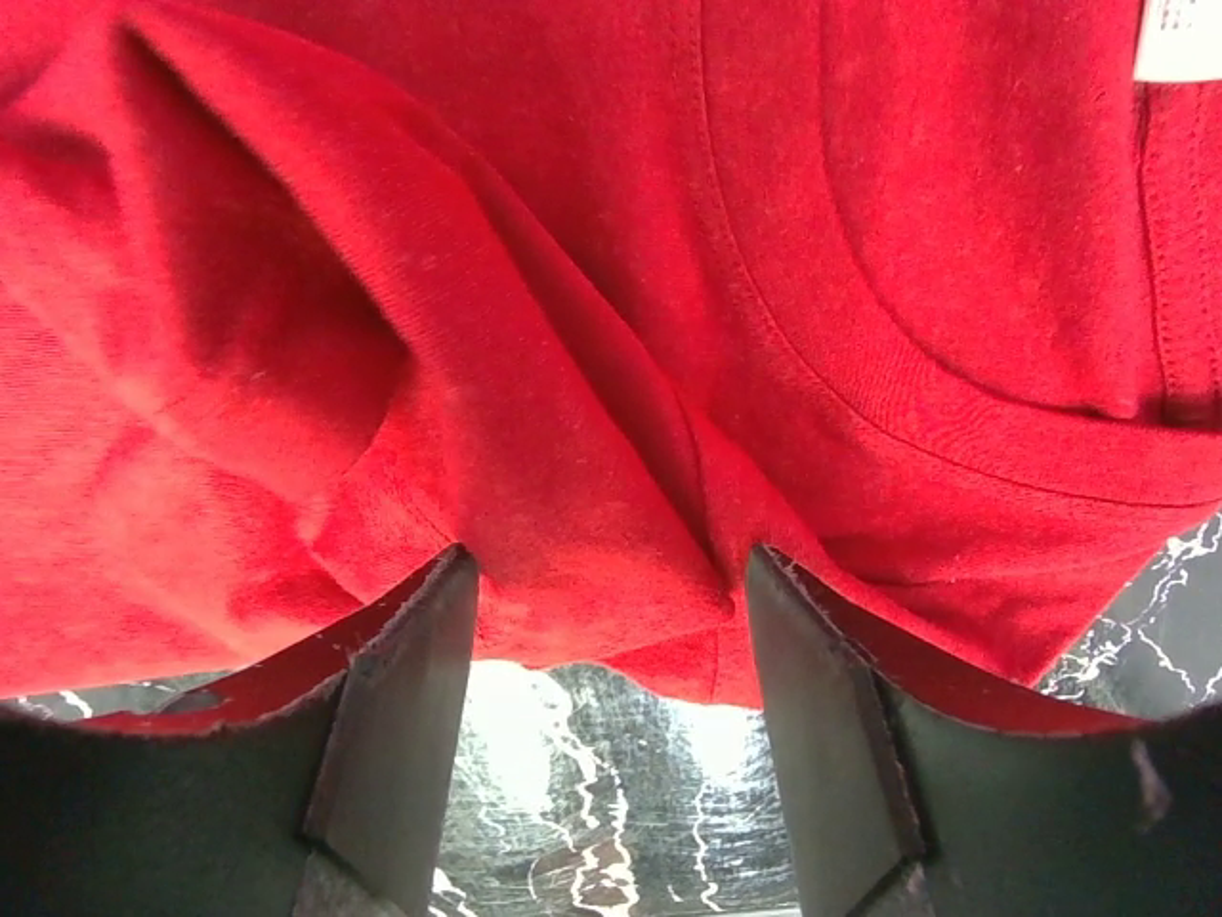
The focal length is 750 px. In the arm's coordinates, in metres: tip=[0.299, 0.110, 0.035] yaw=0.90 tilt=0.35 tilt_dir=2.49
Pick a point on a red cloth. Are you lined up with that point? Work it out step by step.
Red cloth: pixel (592, 291)
Spot straight below the gripper: (609, 564)
Offset right in the image: about -0.003 m
Offset up in the image: about 0.051 m
Image right, in the arm's axes = (cos(yaw), sin(yaw)) = (cos(0.90), sin(0.90)) = (0.622, 0.783)
Image up, in the arm's axes = (-sin(yaw), cos(yaw)) = (-0.783, 0.622)
Move = offset right * image right + offset up * image up = -0.003 * (0.622, 0.783) + 0.051 * (-0.783, 0.622) = (-0.042, 0.029) m
Goal = tip + move = (0.299, 0.110) + (-0.042, 0.029) = (0.257, 0.139) m
Distance to move = sqrt((-0.042)^2 + 0.029^2) = 0.051 m
Lined up (within 0.02 m)? 0.051 >= 0.02, so no
